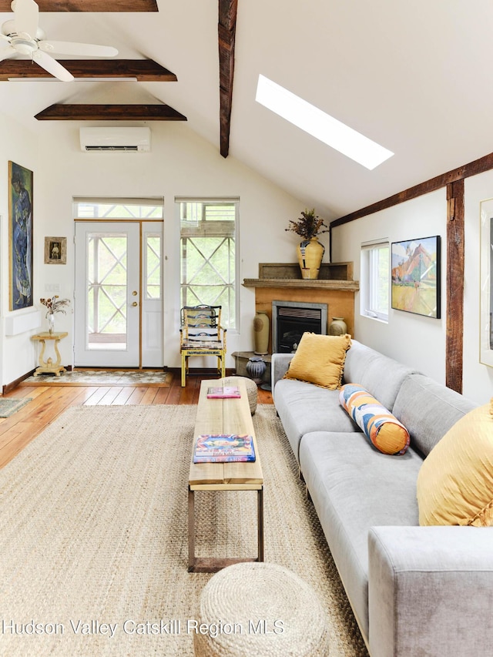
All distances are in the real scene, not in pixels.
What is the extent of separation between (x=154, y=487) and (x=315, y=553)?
1090 mm

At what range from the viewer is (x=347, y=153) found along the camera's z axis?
3.57 metres

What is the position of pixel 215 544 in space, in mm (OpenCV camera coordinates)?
(-149, 1033, 2189)

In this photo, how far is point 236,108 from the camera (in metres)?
3.96

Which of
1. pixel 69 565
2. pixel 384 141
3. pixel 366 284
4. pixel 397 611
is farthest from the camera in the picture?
pixel 366 284

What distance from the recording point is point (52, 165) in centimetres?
574

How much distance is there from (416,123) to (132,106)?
3.81 metres

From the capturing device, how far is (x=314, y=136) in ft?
11.8

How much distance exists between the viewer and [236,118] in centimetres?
421

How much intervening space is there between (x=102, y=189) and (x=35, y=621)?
5.09 m

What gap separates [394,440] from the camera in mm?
2227

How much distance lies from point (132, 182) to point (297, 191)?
2091mm

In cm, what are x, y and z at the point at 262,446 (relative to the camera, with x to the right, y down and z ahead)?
(12, 88, 341)

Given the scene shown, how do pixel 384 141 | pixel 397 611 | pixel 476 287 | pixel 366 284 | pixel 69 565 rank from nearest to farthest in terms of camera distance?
pixel 397 611 → pixel 69 565 → pixel 476 287 → pixel 384 141 → pixel 366 284

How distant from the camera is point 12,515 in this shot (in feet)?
7.94

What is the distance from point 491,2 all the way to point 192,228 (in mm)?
4583

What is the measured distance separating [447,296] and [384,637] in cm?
205

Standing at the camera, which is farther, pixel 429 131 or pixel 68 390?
pixel 68 390

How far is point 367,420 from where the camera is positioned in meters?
2.43

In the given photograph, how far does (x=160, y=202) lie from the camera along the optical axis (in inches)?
232

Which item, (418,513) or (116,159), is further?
(116,159)

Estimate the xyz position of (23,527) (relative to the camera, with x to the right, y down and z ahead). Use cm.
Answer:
(-112, 101, 231)

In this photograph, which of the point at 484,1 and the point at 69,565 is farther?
the point at 69,565
